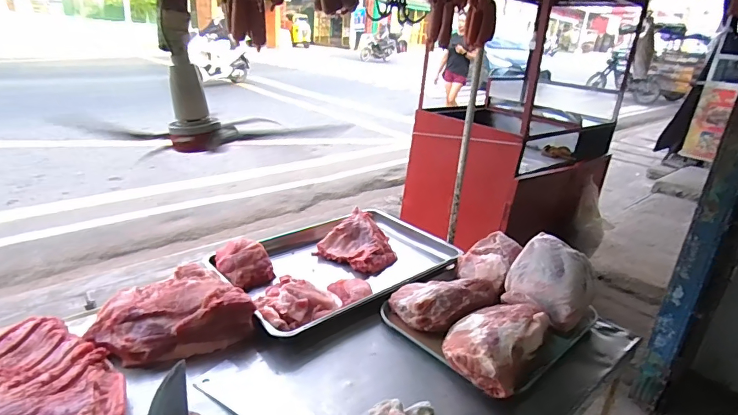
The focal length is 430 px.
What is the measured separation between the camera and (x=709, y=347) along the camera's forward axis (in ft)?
5.513

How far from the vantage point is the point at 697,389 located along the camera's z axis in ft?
5.462

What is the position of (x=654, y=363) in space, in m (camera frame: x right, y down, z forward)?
(1.085, 0.592, 1.625)

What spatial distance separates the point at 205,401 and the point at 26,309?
1822 mm

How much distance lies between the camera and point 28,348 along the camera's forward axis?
717 millimetres

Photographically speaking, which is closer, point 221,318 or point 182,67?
point 182,67

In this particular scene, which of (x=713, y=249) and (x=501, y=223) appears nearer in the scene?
(x=713, y=249)

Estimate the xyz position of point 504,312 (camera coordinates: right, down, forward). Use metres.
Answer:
(0.267, 0.207, 0.847)

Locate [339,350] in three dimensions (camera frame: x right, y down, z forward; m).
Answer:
(-0.059, 0.287, 0.860)

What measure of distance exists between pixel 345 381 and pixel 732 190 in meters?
1.323

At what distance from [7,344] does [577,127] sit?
2240 mm

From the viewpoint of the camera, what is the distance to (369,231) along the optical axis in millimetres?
1213

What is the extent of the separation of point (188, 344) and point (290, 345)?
19.6 centimetres

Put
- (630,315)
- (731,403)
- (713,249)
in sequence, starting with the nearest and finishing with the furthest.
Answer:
1. (713,249)
2. (731,403)
3. (630,315)

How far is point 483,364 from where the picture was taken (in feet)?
2.363

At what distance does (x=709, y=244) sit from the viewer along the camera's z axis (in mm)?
1399

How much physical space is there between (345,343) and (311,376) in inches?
4.20

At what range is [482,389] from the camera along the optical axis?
2.395 ft

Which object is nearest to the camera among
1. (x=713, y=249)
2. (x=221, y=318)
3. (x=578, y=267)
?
(x=221, y=318)

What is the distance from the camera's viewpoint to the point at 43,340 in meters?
0.732

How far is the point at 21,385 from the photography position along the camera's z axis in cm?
65.0

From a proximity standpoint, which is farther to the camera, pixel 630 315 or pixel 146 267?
pixel 146 267

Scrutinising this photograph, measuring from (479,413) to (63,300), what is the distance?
7.318 ft
